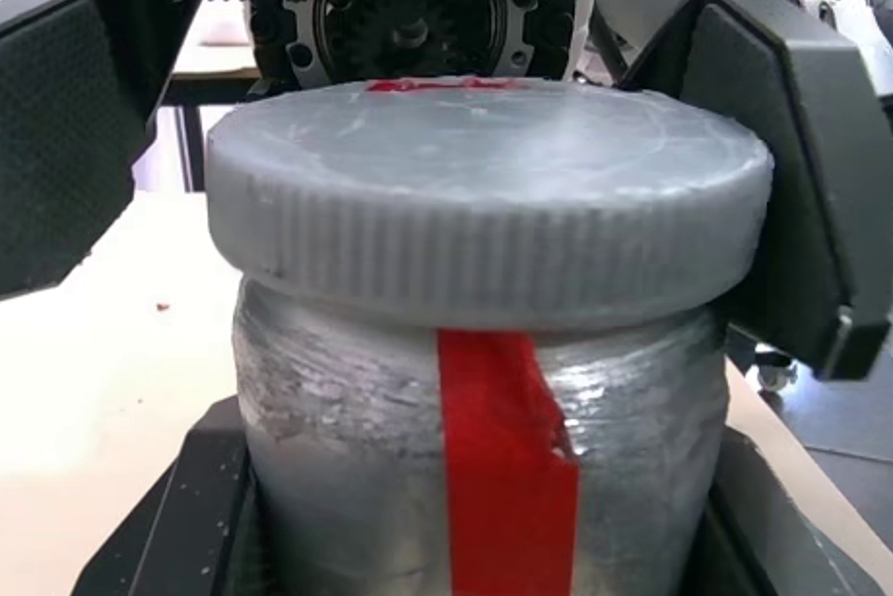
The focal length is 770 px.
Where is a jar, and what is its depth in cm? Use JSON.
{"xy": [356, 476], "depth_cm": 6.2}
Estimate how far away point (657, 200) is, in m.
0.054
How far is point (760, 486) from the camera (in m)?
0.069
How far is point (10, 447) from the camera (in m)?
0.328
